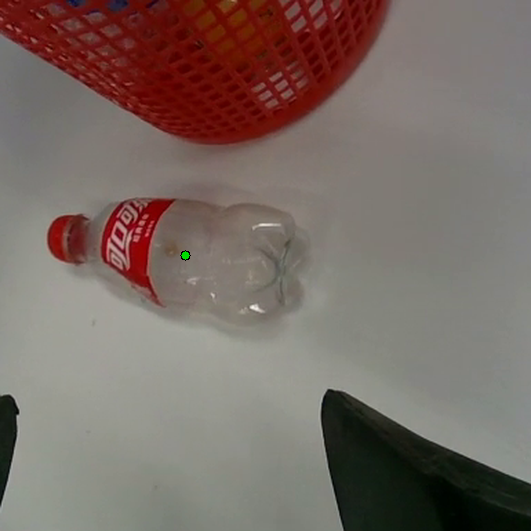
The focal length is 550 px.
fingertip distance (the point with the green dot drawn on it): 6 inches
